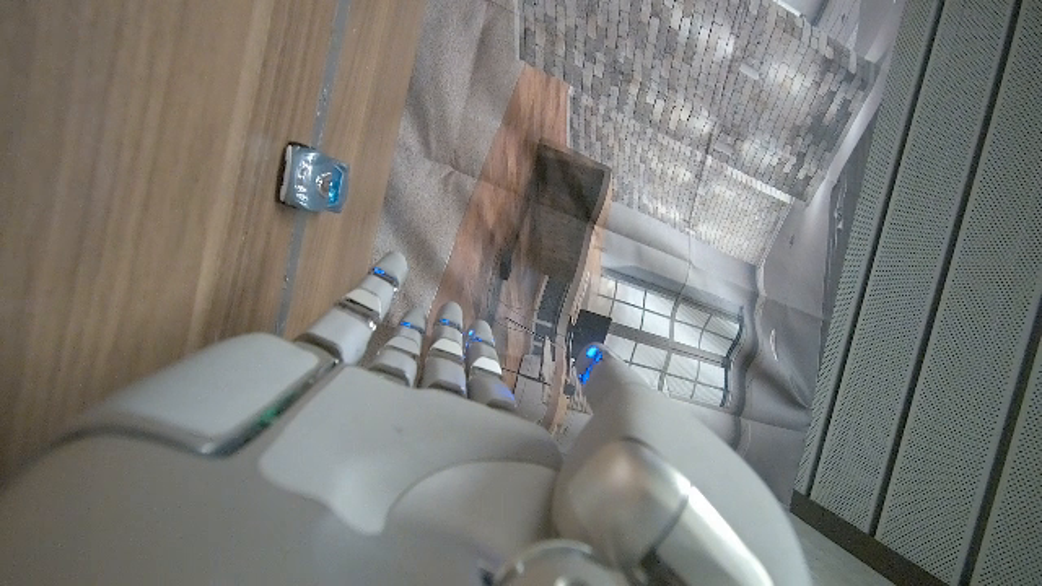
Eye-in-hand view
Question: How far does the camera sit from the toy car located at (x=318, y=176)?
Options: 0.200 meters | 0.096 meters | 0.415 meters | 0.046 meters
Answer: 0.200 meters

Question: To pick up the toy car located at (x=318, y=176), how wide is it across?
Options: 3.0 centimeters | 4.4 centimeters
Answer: 3.0 centimeters

